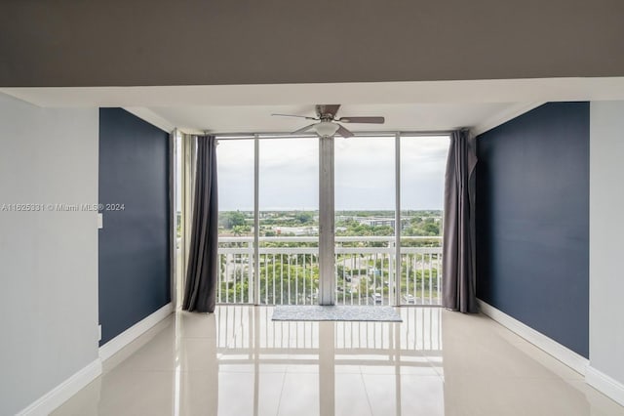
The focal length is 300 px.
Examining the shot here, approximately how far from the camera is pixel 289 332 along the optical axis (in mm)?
3402

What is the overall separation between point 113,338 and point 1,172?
6.05 feet

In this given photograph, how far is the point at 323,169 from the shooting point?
438cm

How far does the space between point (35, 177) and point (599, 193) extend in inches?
160

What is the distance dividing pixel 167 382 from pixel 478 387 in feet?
8.09

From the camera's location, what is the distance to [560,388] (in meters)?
2.34

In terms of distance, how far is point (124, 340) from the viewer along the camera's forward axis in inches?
119

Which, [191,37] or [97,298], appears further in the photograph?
[97,298]

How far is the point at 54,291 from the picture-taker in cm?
211

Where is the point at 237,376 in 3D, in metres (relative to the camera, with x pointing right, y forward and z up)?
(-0.62, 2.50, -1.40)

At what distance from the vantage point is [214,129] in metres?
4.22

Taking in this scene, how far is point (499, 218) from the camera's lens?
3721 mm

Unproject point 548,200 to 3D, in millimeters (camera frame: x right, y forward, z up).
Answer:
(2271, 2881, 70)

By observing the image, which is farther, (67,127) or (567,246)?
(567,246)

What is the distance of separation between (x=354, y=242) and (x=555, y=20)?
3.46 metres

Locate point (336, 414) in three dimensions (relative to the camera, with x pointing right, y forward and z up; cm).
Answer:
(17, 203, -140)

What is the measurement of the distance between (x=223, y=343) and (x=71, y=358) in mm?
1274

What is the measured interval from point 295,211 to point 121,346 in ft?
8.45

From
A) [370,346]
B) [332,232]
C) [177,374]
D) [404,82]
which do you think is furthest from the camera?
[332,232]

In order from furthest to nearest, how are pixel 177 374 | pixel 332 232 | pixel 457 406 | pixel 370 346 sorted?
1. pixel 332 232
2. pixel 370 346
3. pixel 177 374
4. pixel 457 406

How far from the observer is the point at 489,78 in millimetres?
1348

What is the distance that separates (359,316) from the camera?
12.6ft

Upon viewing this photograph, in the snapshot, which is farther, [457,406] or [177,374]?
[177,374]
